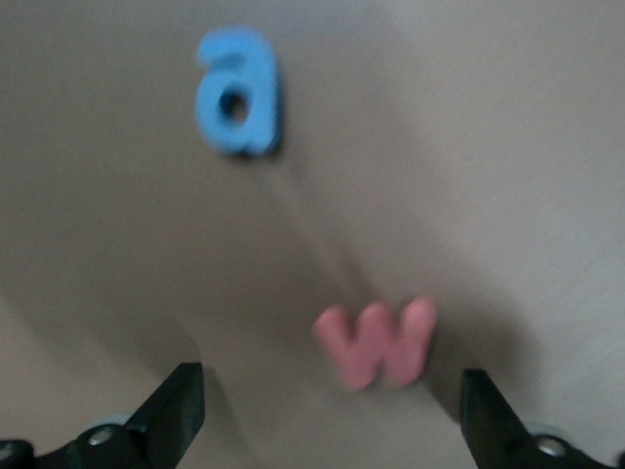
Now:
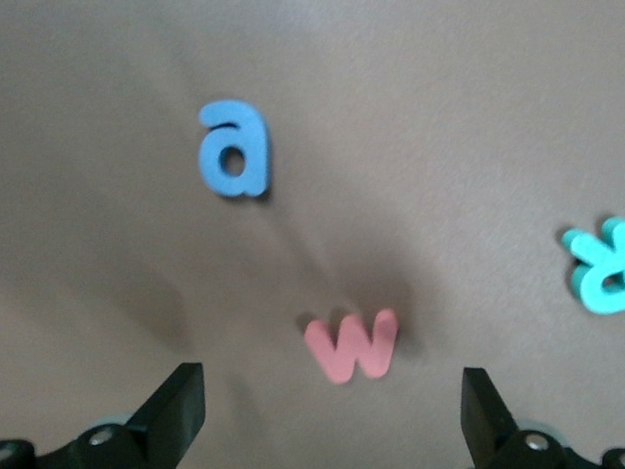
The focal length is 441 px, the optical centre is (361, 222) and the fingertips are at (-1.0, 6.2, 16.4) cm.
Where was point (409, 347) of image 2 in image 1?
[448, 349]
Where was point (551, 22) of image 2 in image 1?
out of view
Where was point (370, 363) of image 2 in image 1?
[399, 365]
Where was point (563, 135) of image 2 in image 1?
out of view
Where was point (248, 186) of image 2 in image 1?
[253, 137]
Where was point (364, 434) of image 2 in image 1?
[387, 454]
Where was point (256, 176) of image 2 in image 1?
[263, 123]
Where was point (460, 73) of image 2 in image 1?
out of view
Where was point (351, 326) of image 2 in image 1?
[375, 317]
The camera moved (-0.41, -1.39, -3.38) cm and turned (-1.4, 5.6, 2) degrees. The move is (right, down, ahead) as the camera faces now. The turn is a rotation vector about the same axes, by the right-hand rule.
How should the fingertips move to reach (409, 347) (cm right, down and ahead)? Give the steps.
In image 1: (448, 349)
Lens distortion: small
Without the rotation = (448, 349) rotated by (1.4, -5.6, -2) degrees = (408, 333)
Shift in y = 333 - 347 = -14 px
Pixels from centre = 333 - 222 = 111 px
Depth = (focal length * move down - pixels from centre * move ahead) / shift = (441 * (-1.39) - 111 * (-3.38)) / (-14) = (-612.99 - (-375.18)) / (-14) = -237.81 / (-14) = 17.0 cm
Right of the camera = (x - centre x) * depth / focal length = (409 - 361) * 17.0 / 441 = 1.9 cm
Down from the camera = (y - centre y) * depth / focal length = (347 - 222) * 17.0 / 441 = 4.8 cm
From the fingertips = (right, down, depth) - fingertips = (1.9, 4.8, 17.0) - (-1.0, 6.2, 16.4) = (2.9, -1.4, 0.6) cm
Between the fingers? maybe
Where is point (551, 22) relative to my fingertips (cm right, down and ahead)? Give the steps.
In image 1: out of view, so can't triangulate
Estimated depth: about 15.7 cm
Right of the camera: about 6.9 cm
Down from the camera: about -7.2 cm
From the fingertips = (right, down, depth) - fingertips = (6.9, -7.2, 15.7) - (-1.0, 6.2, 16.4) = (7.9, -13.4, -0.7) cm
Between the fingers? no
